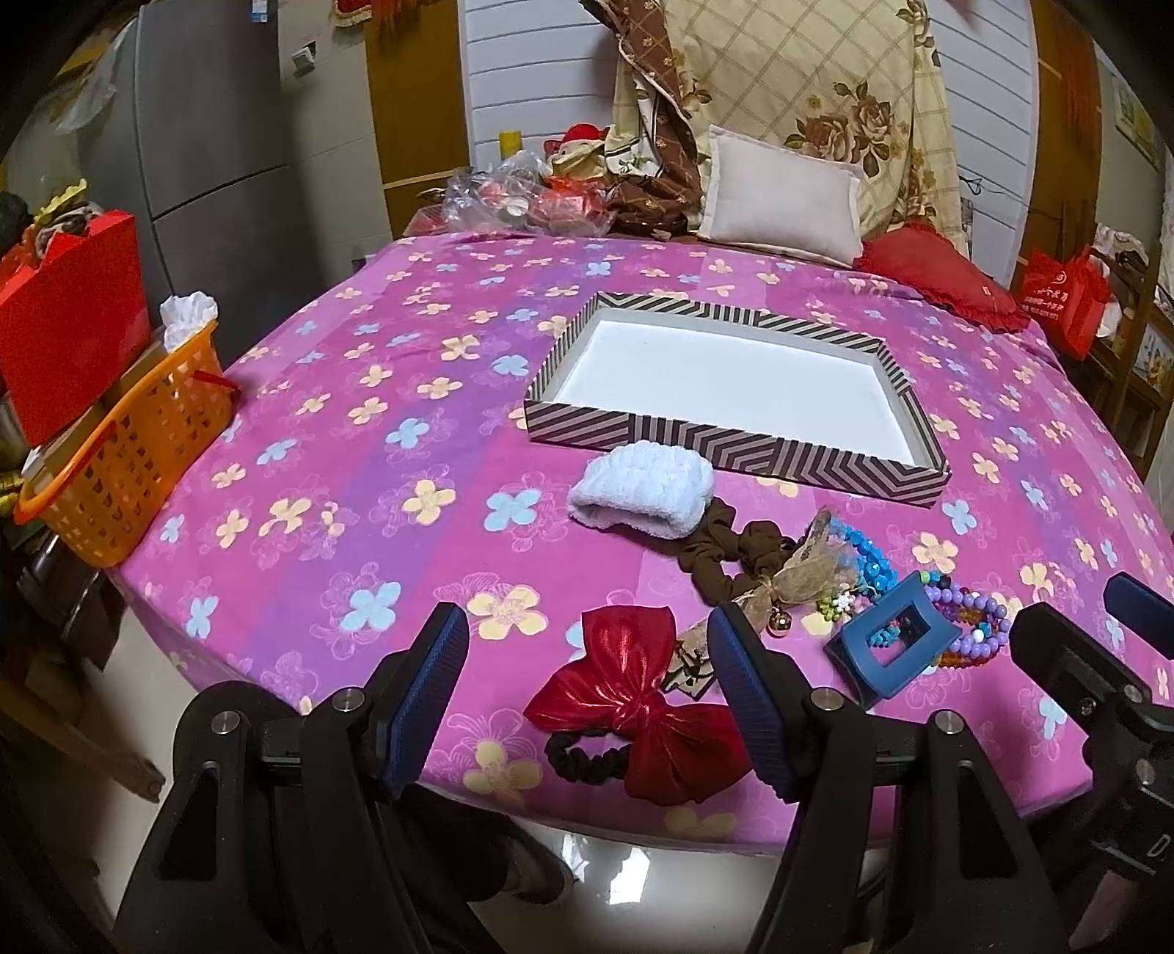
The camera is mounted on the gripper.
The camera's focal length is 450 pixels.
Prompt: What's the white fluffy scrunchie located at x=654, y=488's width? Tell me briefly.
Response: Something like 5.1 centimeters.

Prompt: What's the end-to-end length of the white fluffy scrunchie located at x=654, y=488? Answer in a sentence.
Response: I make the white fluffy scrunchie located at x=654, y=488 about 7.5 centimeters.

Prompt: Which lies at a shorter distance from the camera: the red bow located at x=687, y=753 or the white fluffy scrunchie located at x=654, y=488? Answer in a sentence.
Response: I'd say the red bow.

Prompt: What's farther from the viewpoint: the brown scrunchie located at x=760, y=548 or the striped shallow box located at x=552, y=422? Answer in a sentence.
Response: I'd go with the striped shallow box.

